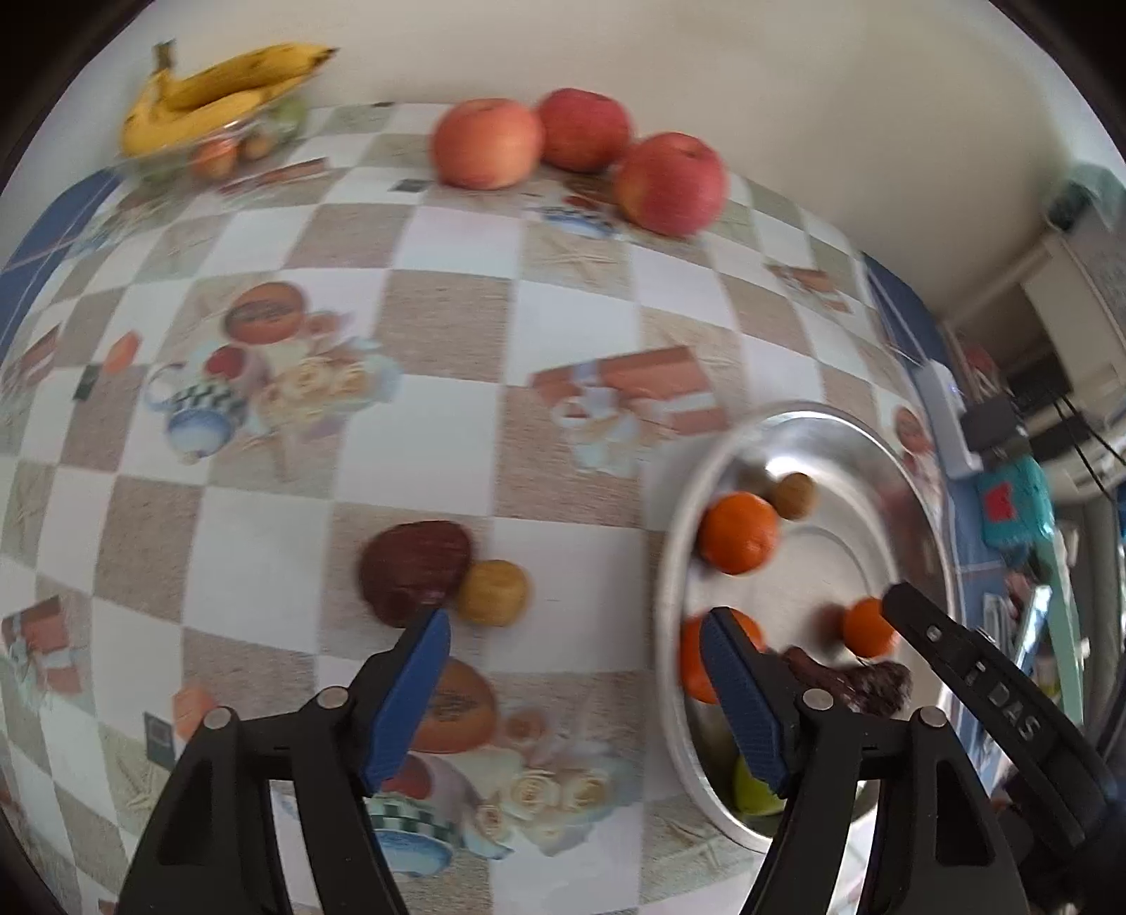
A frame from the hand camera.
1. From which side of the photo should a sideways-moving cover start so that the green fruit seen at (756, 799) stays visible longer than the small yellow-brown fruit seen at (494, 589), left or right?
left
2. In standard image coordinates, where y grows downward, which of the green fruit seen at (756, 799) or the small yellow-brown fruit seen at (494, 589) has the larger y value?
the green fruit
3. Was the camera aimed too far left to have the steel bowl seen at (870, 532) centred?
yes
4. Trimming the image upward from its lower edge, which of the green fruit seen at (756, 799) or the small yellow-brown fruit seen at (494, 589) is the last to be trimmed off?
the small yellow-brown fruit
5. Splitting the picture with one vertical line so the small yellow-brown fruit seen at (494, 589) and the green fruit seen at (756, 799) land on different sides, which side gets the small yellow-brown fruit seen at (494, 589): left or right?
left
